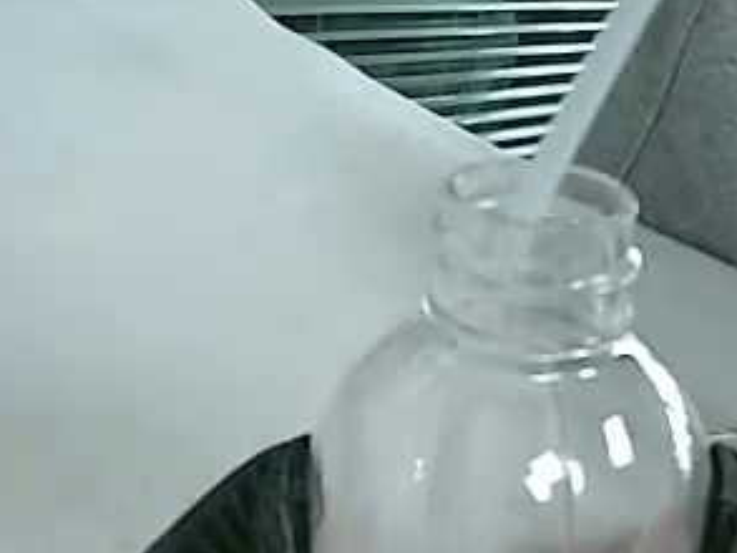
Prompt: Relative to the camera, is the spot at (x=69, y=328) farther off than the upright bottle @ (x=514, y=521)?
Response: yes

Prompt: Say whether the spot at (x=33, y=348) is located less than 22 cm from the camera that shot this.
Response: no

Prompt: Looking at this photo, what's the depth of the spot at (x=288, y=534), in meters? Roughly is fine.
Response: 0.13 m

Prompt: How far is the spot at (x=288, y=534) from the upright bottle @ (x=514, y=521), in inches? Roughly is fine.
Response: 1 in

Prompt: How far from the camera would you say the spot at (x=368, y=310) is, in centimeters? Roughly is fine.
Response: 43 cm

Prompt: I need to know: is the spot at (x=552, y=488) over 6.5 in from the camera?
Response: no

